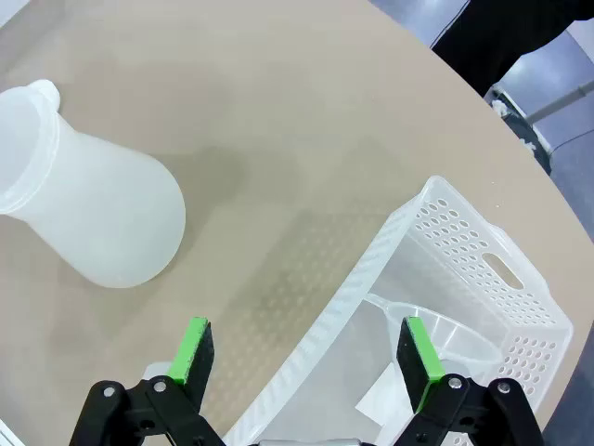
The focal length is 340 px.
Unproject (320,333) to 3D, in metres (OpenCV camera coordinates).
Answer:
(0.015, 0.069, 0.213)

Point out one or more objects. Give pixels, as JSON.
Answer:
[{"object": "clear funnel", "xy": [437, 333]}]

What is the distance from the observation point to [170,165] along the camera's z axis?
0.259m

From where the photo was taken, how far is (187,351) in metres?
0.113

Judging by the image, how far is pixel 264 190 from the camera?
0.886ft

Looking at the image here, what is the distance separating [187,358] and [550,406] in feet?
1.486

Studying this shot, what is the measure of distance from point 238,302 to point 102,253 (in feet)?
0.382

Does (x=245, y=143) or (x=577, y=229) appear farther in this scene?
(x=577, y=229)

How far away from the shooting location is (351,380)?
10.32 inches

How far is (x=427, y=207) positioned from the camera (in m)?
0.246

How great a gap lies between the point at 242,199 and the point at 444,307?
0.670 feet

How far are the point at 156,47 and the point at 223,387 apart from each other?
309 millimetres

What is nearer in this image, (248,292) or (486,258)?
(248,292)

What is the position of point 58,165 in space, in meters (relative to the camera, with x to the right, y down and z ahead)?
(-0.086, -0.022, 0.098)

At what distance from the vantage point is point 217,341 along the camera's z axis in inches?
9.76

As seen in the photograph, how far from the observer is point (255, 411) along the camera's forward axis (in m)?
0.215

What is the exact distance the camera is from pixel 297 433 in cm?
24.8

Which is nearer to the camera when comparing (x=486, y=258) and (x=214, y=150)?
(x=214, y=150)
